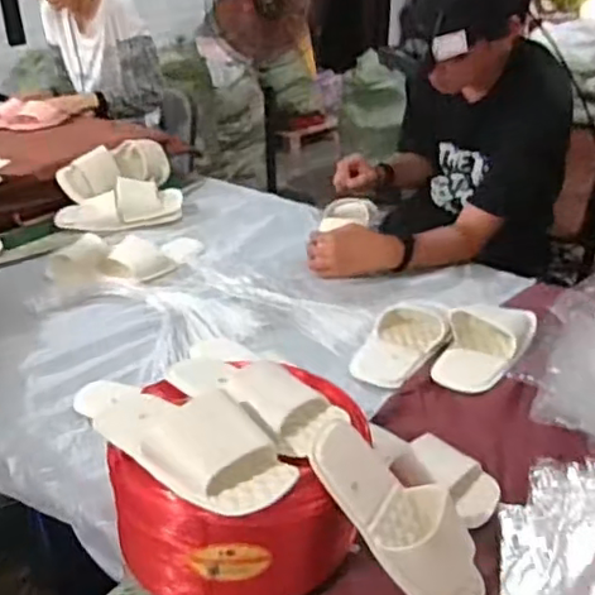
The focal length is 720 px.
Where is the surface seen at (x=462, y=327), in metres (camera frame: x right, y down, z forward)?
(0.272, 0.058, 1.232)

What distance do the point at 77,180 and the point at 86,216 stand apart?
5.69 inches

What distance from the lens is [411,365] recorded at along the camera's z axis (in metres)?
1.124

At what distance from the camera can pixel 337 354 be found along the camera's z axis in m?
1.158

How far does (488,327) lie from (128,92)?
1.623 m

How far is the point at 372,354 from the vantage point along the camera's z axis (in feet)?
3.780

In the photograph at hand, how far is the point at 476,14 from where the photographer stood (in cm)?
161.0

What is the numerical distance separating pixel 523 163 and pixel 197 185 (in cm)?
80.5

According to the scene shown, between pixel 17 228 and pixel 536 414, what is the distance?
1.248 metres

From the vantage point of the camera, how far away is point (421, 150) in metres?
1.990

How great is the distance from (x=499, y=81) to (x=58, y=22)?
1.520m

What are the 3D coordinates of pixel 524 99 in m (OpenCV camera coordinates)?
(0.508, -0.437, 1.755)

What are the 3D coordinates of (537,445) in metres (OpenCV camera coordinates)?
(0.302, 0.193, 0.925)

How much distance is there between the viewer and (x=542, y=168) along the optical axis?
1.890m

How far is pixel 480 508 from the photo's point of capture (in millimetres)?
809

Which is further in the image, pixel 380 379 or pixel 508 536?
pixel 380 379

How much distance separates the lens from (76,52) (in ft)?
8.278

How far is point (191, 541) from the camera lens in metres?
0.637

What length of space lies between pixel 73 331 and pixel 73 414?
28.3 cm
